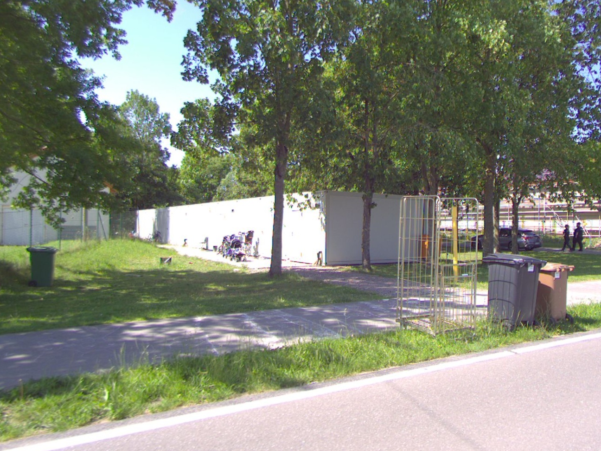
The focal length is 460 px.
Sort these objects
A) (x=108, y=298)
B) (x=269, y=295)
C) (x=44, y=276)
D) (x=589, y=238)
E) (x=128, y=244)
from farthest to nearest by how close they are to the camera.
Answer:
(x=589, y=238) → (x=128, y=244) → (x=44, y=276) → (x=108, y=298) → (x=269, y=295)

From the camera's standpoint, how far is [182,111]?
48.0 ft

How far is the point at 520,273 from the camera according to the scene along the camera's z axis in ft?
20.1

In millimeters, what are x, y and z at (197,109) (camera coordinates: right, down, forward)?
(-3133, -3422, 14147)

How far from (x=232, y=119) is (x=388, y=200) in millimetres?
8323

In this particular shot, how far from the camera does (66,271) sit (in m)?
14.6

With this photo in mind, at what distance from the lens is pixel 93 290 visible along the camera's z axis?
11174 mm

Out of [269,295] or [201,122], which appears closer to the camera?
[269,295]

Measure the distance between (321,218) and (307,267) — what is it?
304 centimetres

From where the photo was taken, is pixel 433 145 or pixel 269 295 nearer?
pixel 269 295

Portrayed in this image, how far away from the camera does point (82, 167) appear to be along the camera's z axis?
10.9m

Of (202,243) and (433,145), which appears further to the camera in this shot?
(202,243)

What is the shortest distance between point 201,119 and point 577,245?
80.0ft

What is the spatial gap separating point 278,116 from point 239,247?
26.5 ft

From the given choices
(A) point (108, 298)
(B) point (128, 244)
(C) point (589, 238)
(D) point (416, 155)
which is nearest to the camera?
(A) point (108, 298)

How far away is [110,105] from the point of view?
14540mm

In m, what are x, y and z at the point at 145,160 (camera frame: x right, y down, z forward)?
(-18.90, -7.68, 56.83)

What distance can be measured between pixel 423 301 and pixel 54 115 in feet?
29.9

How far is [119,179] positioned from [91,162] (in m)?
0.86

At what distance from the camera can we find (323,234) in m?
18.3

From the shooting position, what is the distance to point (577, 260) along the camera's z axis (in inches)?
729

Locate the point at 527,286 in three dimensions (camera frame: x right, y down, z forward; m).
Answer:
(3.09, 0.80, 6.10)

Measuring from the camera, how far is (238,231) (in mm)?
25135
